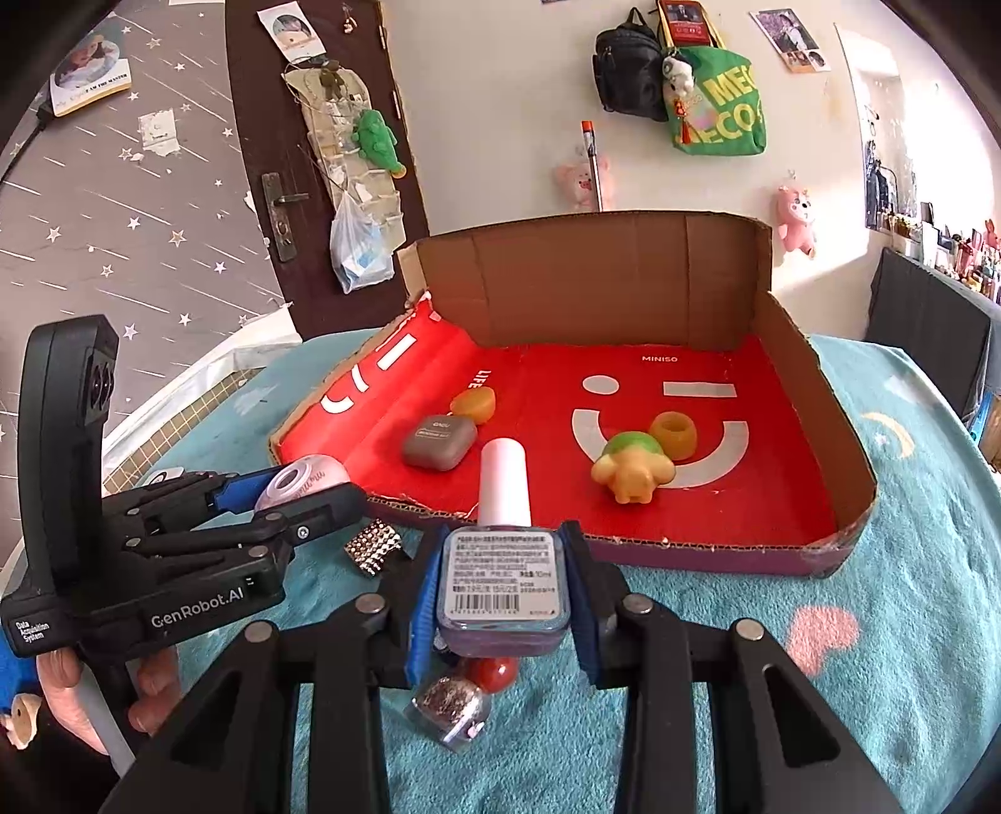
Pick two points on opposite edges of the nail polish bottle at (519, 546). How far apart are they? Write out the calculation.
Physical size ≈ 3.3 cm
Edges: (443, 549), (562, 545)
Apparent size = √((562 - 443)² + (549 - 545)²) = 119 px
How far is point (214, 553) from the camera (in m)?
0.09
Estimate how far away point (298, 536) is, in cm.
13.1
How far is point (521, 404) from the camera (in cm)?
32.1
